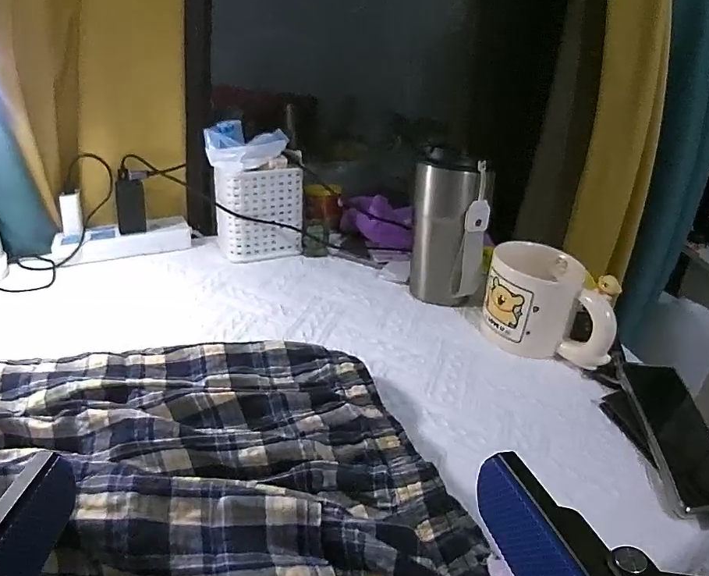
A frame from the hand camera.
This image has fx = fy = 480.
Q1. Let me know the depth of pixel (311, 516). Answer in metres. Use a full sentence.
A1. Pixel (311, 516) lies at roughly 0.216 metres from the camera.

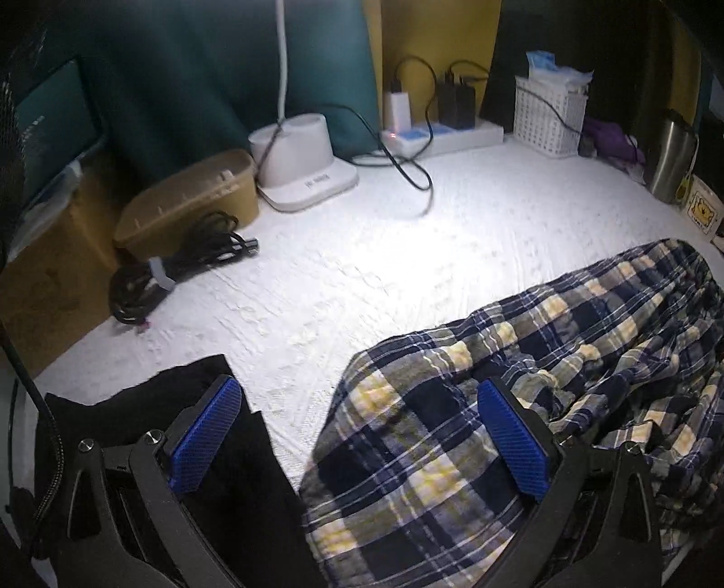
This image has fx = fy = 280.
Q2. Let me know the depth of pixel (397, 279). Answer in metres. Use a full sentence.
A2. Pixel (397, 279) lies at roughly 0.195 metres from the camera.

